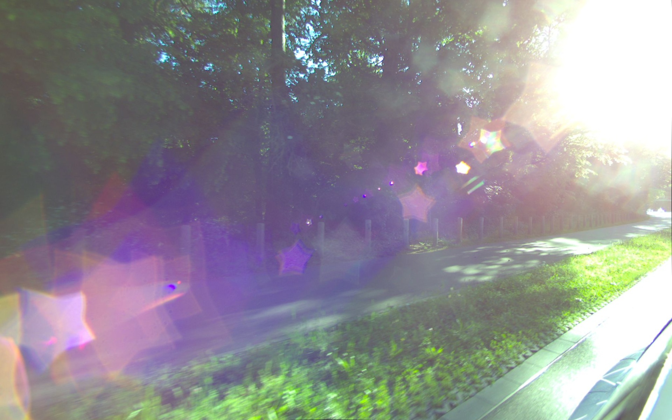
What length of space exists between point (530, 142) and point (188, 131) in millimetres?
16427

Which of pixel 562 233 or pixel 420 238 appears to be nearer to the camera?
pixel 420 238

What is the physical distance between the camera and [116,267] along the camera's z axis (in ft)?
20.8

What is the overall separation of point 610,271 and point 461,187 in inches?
379

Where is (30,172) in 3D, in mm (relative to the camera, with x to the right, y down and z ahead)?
(-4913, -522, 5667)

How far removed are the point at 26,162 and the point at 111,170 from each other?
1.45 metres

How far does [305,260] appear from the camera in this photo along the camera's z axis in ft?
26.5

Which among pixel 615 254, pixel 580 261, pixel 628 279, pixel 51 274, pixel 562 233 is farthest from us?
pixel 562 233

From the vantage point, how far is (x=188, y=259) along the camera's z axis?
21.0 ft

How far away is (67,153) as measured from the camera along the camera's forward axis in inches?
261

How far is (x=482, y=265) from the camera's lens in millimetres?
8405

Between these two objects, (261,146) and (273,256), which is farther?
(261,146)

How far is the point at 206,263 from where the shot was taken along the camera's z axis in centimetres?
703

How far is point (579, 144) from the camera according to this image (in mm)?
20580

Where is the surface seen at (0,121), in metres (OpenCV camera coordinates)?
(-5.74, -1.40, 6.02)

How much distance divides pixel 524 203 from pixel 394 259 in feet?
63.0

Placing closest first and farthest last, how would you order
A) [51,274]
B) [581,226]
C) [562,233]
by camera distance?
[51,274], [562,233], [581,226]

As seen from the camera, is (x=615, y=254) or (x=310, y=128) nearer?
(x=310, y=128)

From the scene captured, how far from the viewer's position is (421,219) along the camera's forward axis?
1507 cm

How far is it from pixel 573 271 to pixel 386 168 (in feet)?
19.6

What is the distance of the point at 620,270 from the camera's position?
818 cm

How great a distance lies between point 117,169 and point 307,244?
16.4ft

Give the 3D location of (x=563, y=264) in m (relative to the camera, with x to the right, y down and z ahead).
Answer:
(5.43, 1.32, 8.13)
